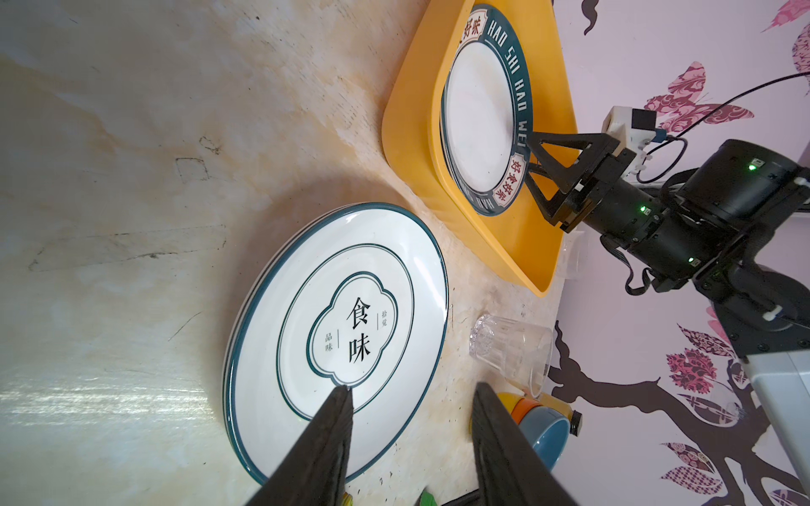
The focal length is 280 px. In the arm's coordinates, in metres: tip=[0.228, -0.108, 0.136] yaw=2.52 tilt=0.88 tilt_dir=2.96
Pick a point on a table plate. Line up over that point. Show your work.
Table plate: at (263, 328)
Where the gripper would land: (269, 317)
Offset right in the image ≈ -0.004 m
Offset up in the image ≈ -0.005 m
Image right, in the arm's axes = (cos(yaw), sin(yaw)) = (cos(2.52), sin(2.52)) = (-0.813, 0.582)
Image up, in the arm's axes = (-sin(yaw), cos(yaw)) = (-0.582, -0.813)
Move = offset right × image right + offset up × image up = -0.004 × (-0.813, 0.582) + (-0.005) × (-0.582, -0.813) = (0.006, 0.002) m
Target = tip + move = (0.228, -0.108) + (0.006, 0.002) = (0.234, -0.106) m
Distance to move = √(0.006² + 0.002²) = 0.006 m
Lined up already (within 0.02 m)? 0.006 < 0.02, so yes
